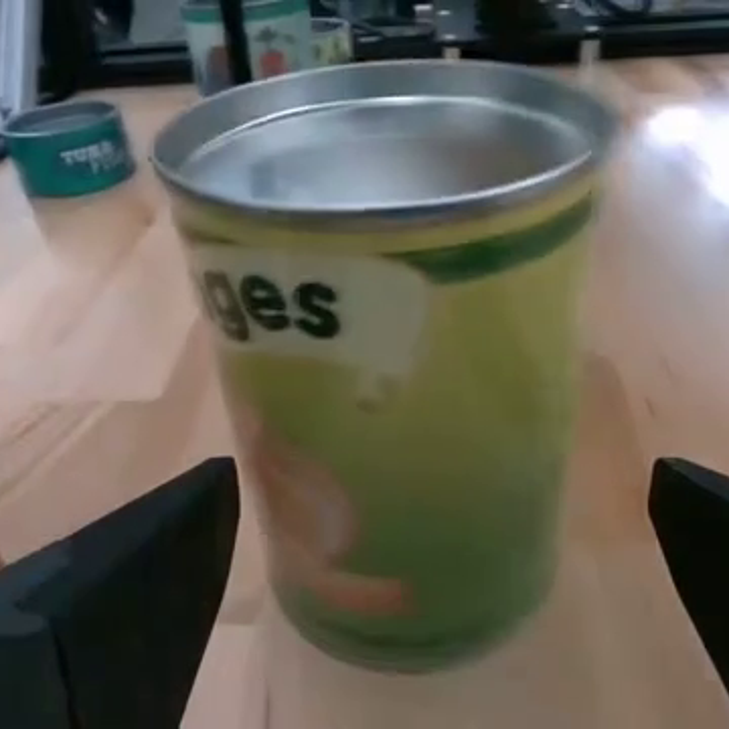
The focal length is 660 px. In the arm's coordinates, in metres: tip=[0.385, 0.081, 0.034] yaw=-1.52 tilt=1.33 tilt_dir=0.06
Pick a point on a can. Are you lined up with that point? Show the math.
Can: at (389, 365)
Going straight down, the gripper lands at: (455, 643)
Gap right in the picture ≈ -0.009 m
Gap up in the picture ≈ -0.009 m (as if seen from straight overhead; perspective puts the point's pixel above the landing spot)
Picture right, in the arm's axes = (cos(yaw), sin(yaw)) = (cos(-1.52), sin(-1.52)) = (0.051, -0.999)
Picture up, in the arm's axes = (-sin(yaw), cos(yaw)) = (0.999, 0.051)
Move = gap right × picture right + gap up × picture up = -0.009 × (0.051, -0.999) + (-0.009) × (0.999, 0.051) = (-0.009, 0.009) m
Goal = tip + move = (0.385, 0.081) + (-0.009, 0.009) = (0.376, 0.090) m
Distance to move = √((-0.009)² + 0.009²) = 0.013 m
Lined up (within 0.02 m)? 0.013 < 0.02, so yes
